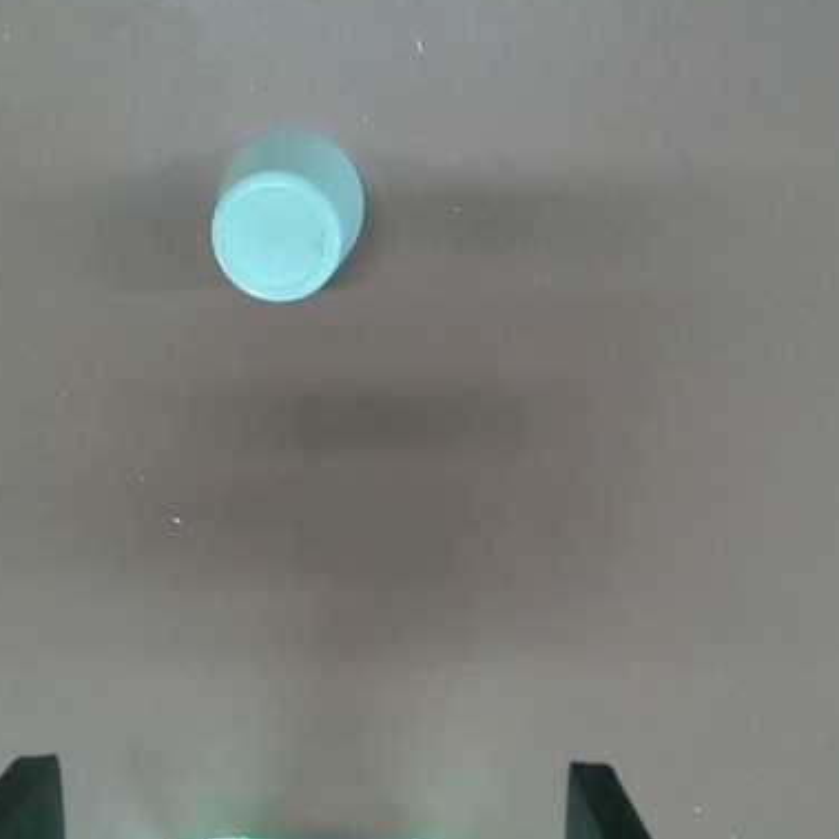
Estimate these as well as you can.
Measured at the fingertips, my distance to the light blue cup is 26.2 centimetres.
